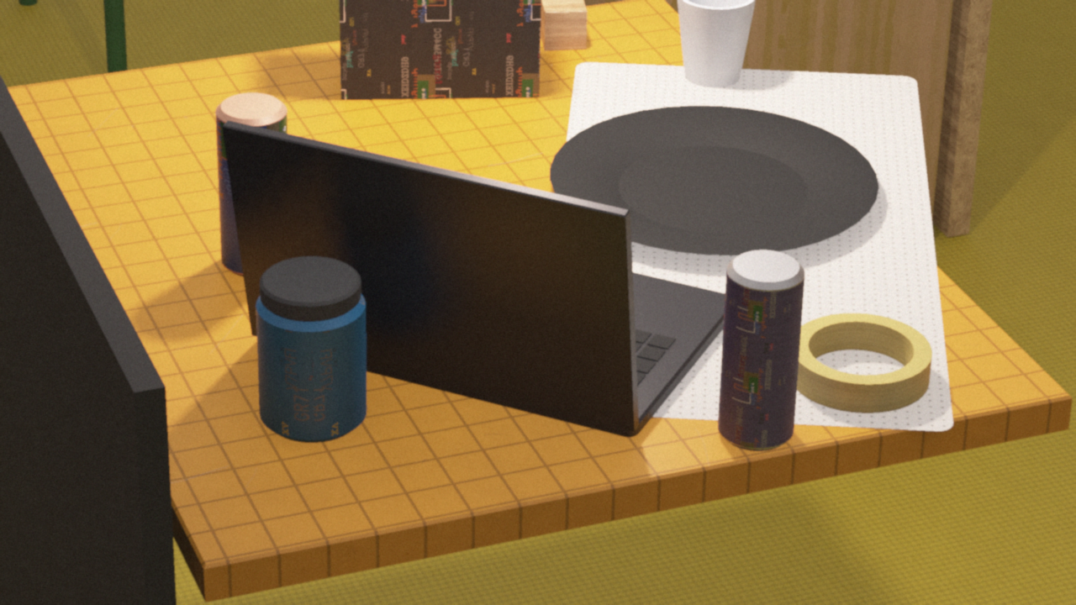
pixel (x=848, y=23) vs pixel (x=382, y=229) closest - Pixel (x=382, y=229)
sensor-to-plate at pixel (x=719, y=178) distance - 7.9 ft
depth at pixel (x=581, y=159) - 8.0 ft
depth to the can at pixel (x=761, y=349) - 6.6 ft
depth at the jar at pixel (x=311, y=349) - 6.6 ft
camera distance difference pixel (x=731, y=512) vs pixel (x=542, y=295) - 4.2 ft
camera-to-pixel (x=424, y=188) distance - 6.6 ft
depth at pixel (x=281, y=462) - 6.7 ft
